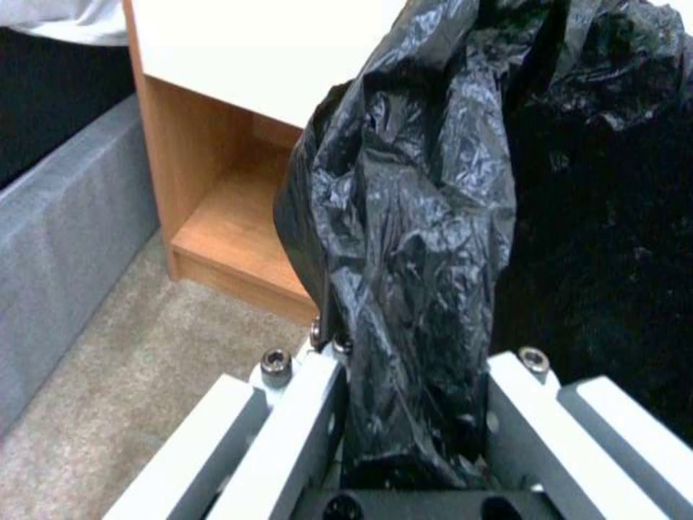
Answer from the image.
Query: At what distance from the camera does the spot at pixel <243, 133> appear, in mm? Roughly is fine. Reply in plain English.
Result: The spot at pixel <243, 133> sits about 754 mm away.
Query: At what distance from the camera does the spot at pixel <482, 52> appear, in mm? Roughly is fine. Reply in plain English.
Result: The spot at pixel <482, 52> sits about 121 mm away.
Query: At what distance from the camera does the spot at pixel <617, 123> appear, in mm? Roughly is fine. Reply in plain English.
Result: The spot at pixel <617, 123> sits about 160 mm away.
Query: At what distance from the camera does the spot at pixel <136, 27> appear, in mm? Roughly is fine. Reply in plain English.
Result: The spot at pixel <136, 27> sits about 409 mm away.
